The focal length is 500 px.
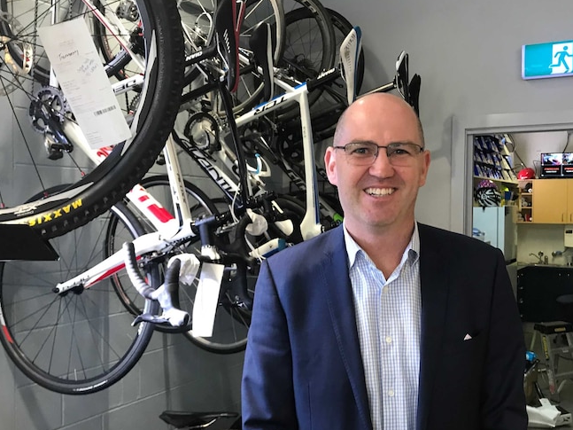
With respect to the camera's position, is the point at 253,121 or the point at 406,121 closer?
the point at 406,121

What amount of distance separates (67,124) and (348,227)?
98cm

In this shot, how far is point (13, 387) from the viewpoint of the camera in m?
2.03

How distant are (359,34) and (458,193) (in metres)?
1.35

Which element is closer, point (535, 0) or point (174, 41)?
point (174, 41)

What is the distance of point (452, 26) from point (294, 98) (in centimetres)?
153

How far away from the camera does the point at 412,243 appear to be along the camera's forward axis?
1.12 m

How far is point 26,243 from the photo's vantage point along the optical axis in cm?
97

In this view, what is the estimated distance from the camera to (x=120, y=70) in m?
1.91

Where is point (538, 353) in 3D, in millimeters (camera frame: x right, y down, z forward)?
(3011, 1649, 5826)

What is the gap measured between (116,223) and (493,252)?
172 centimetres

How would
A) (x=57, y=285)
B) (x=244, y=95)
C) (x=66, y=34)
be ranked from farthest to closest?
(x=244, y=95) > (x=57, y=285) > (x=66, y=34)

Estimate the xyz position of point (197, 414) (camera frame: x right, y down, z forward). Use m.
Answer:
(-0.39, 0.88, 2.28)

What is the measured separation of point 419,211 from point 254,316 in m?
2.24

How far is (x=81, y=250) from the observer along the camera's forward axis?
232cm

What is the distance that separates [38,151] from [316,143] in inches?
72.3

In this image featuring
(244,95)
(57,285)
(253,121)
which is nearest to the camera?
(57,285)

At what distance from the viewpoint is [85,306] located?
7.71ft

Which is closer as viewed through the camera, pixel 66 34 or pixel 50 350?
pixel 66 34

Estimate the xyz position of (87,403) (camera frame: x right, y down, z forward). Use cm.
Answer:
(-88, 84, 232)

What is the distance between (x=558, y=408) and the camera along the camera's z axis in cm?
417

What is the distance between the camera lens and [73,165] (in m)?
2.24

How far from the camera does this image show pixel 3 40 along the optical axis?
1392 mm
